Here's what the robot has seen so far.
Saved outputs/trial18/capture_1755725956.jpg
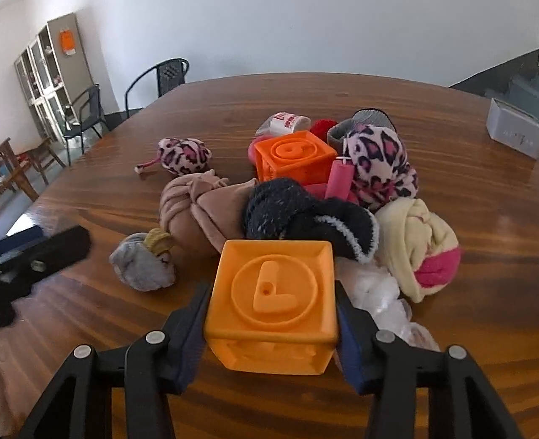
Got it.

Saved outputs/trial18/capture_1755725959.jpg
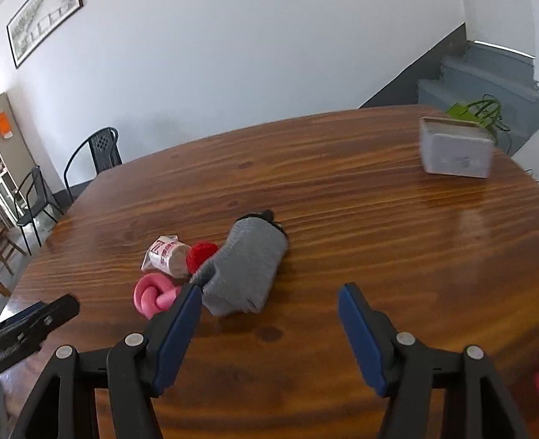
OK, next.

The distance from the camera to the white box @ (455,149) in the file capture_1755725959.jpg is 0.274 m.
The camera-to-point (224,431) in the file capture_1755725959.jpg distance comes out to 0.136 m.
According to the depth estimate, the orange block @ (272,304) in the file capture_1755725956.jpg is 0.098 m from the camera.
